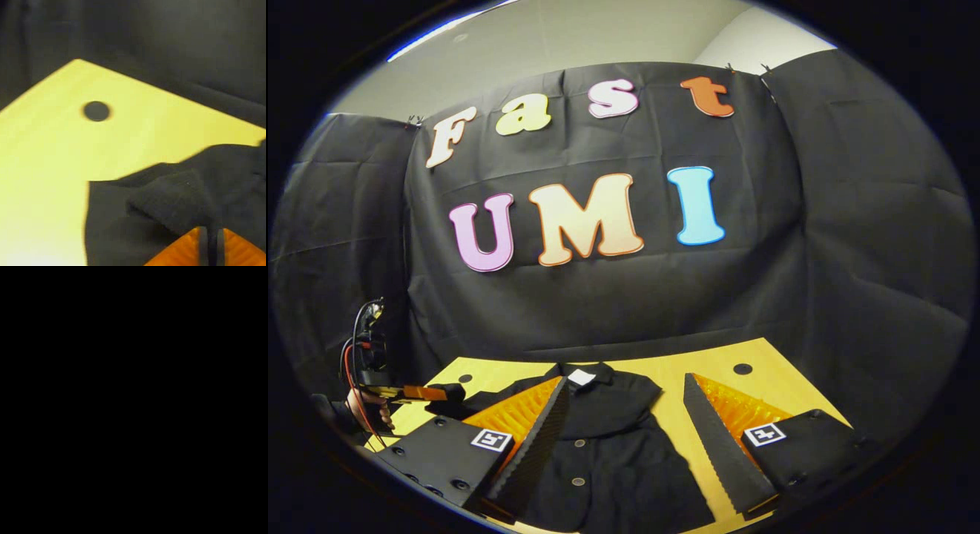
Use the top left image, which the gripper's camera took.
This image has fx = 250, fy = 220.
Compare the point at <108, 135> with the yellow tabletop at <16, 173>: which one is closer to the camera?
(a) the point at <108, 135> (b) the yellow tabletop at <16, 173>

b

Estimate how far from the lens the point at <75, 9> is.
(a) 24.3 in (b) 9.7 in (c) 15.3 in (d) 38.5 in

a

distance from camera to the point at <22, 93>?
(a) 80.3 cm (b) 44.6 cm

a

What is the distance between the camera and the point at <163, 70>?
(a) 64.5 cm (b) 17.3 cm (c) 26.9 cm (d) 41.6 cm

a

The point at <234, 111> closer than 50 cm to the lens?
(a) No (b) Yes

a

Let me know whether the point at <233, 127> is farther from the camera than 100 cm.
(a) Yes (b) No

b

